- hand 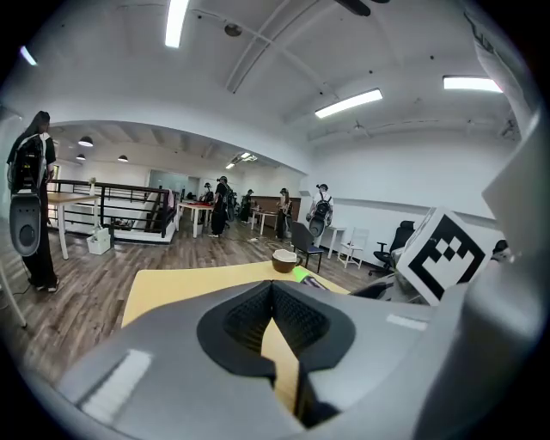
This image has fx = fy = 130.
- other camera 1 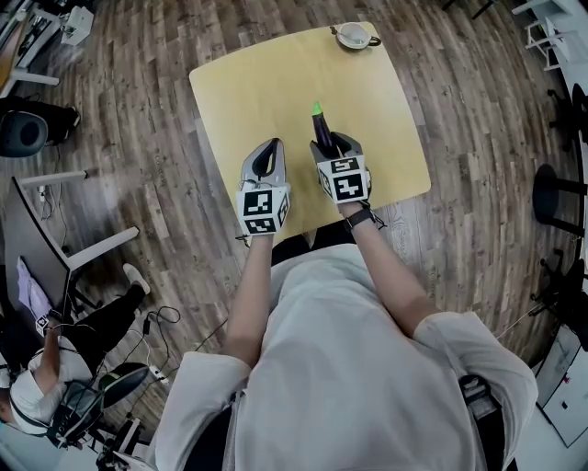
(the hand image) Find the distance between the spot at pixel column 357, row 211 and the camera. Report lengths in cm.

Approximately 308 cm

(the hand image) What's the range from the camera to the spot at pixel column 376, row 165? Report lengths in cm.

Approximately 262 cm

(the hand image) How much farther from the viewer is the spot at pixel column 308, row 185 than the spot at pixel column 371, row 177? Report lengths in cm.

Approximately 153 cm

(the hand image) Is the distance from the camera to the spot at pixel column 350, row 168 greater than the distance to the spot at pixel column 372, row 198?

Yes

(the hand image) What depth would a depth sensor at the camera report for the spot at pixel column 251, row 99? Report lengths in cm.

Approximately 262 cm

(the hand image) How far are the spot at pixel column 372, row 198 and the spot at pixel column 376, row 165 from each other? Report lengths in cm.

Approximately 87 cm

